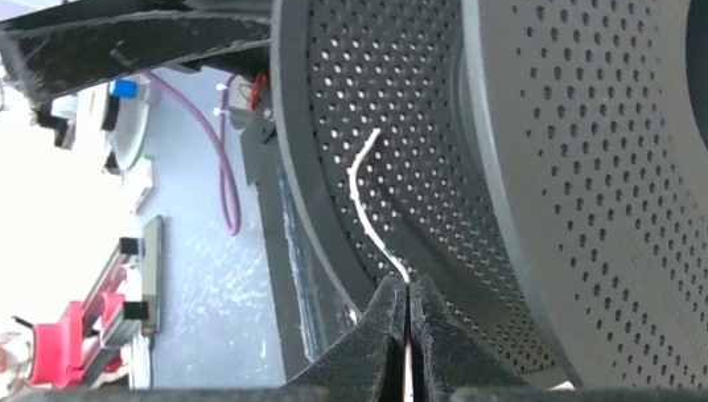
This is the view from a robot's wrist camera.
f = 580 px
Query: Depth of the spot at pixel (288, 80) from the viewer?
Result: approximately 5.5 in
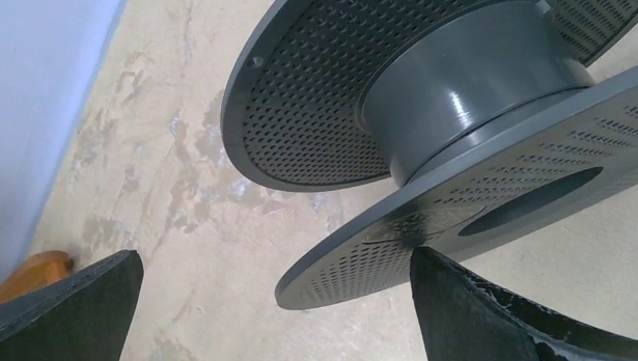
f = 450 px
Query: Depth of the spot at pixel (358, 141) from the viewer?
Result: approximately 7.1 in
